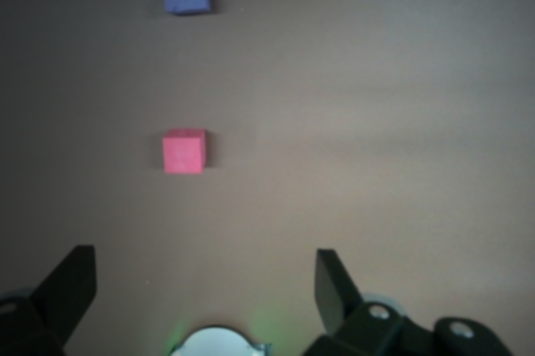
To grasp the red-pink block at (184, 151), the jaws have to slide left.
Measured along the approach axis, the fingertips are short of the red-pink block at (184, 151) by 42.9 cm.
